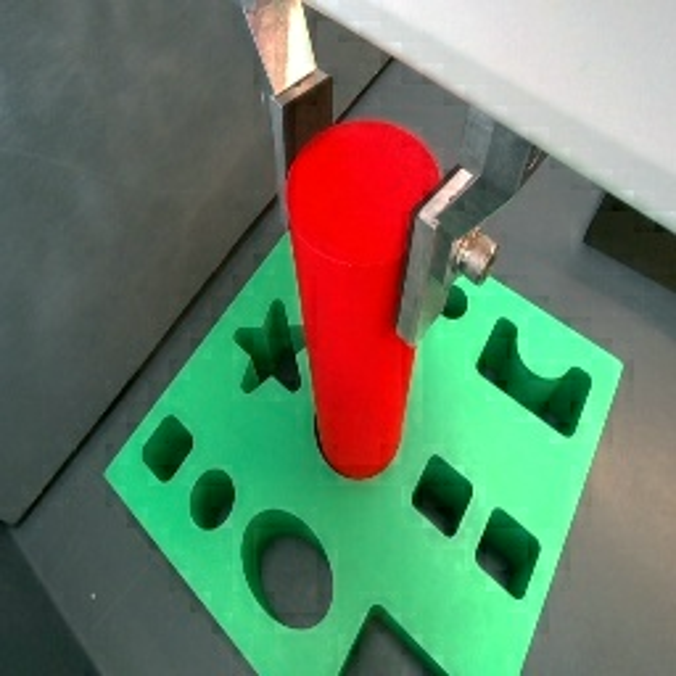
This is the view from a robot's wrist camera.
The spot at [553, 51] is at a depth of 0.063 metres.
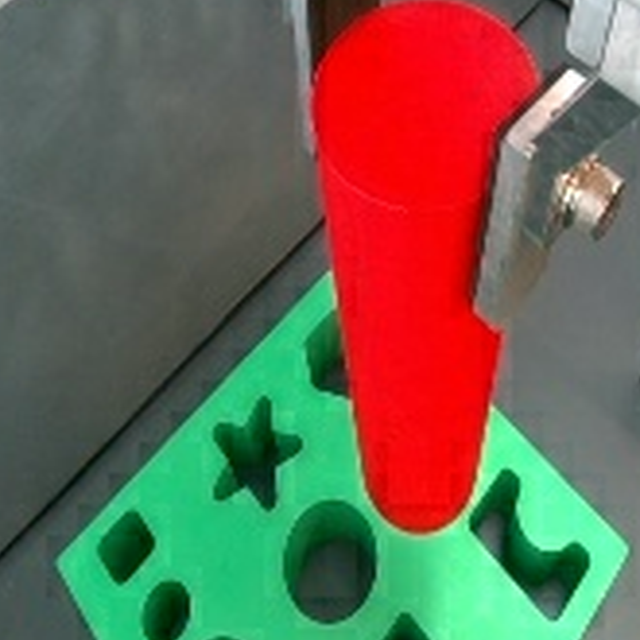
The spot at [420, 316] is at a depth of 0.145 metres.
